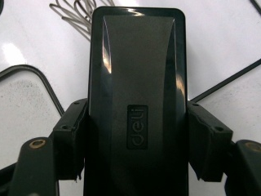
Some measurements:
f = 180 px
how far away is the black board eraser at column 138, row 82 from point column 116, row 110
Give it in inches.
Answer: 0.6 in
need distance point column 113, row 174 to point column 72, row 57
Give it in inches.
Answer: 3.3 in
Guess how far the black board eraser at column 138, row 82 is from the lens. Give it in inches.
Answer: 3.2 in
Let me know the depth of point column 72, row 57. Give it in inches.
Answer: 4.8 in
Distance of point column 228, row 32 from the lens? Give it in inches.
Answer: 5.3 in
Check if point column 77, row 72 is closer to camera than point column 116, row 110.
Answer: no
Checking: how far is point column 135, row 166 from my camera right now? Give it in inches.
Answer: 3.0 in
